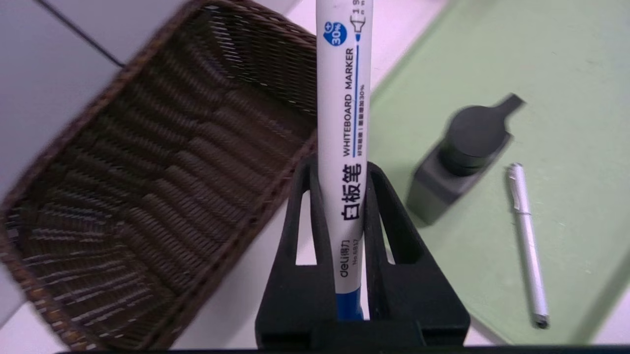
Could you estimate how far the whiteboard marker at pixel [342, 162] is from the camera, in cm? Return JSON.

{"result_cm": 14.5}

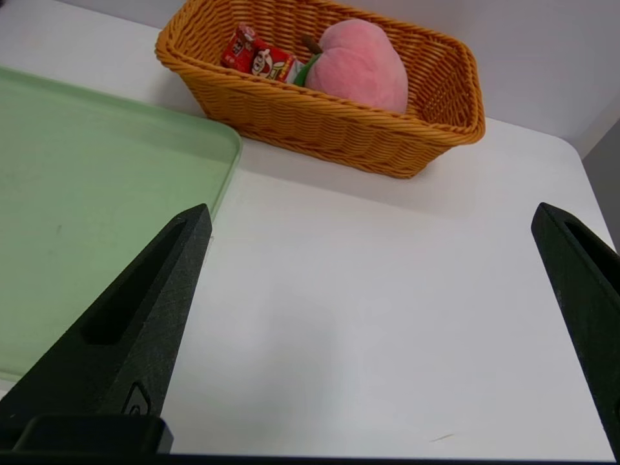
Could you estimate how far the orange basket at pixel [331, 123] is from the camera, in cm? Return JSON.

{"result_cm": 37.0}

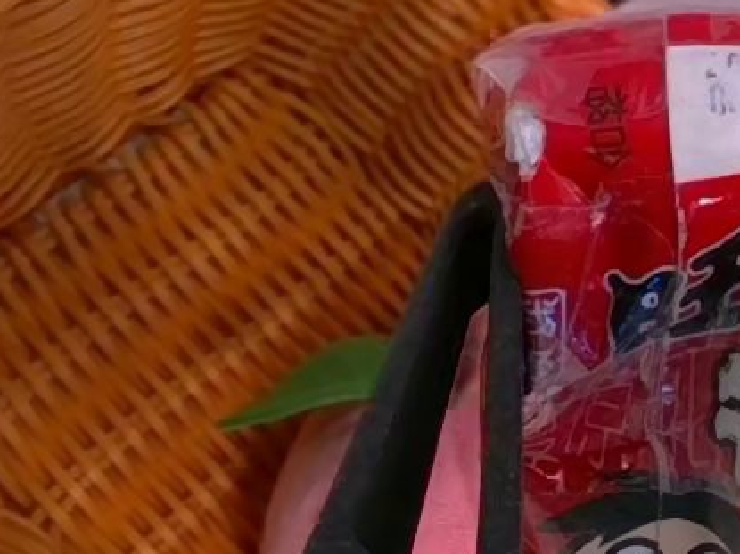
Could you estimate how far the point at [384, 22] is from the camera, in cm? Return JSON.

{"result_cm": 28.2}

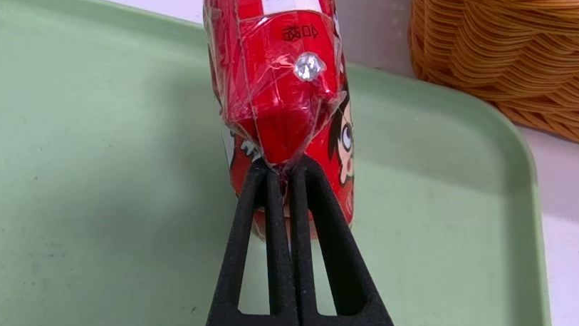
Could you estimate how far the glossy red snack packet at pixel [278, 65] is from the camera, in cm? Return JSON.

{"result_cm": 12.2}

